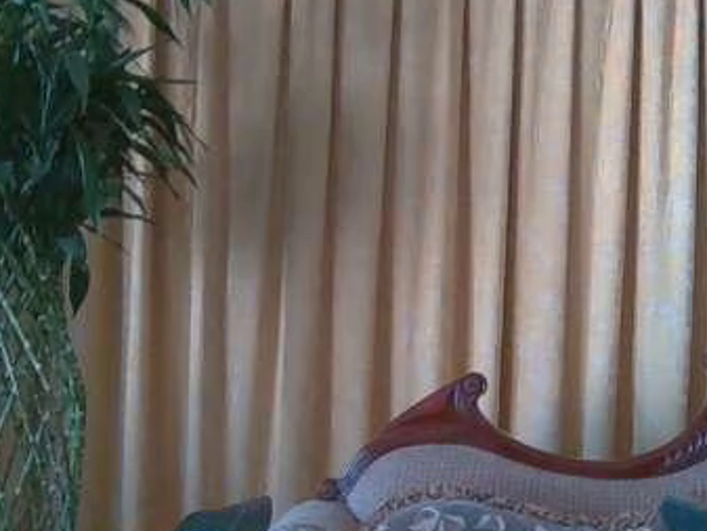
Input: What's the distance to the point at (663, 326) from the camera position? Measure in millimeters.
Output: 2267 millimeters
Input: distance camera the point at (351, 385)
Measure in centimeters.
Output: 245.5 centimeters
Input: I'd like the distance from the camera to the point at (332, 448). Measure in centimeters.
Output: 246.1 centimeters
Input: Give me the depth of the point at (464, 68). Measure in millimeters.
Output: 2435 millimeters
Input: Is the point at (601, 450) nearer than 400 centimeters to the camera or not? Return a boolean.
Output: True
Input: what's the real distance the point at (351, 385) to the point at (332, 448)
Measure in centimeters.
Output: 19.9 centimeters
